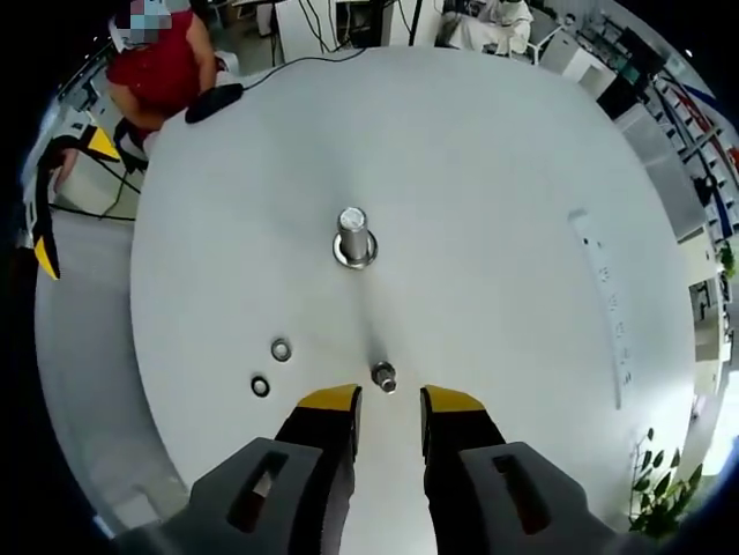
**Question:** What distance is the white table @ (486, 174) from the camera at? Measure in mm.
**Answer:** 246 mm

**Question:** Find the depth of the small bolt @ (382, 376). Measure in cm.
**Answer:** 18.5 cm

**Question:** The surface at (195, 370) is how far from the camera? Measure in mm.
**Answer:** 182 mm

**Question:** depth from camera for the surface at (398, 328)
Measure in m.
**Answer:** 0.203 m

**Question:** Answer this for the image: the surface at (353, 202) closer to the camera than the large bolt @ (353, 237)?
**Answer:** No

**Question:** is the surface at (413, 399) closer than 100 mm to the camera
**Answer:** No

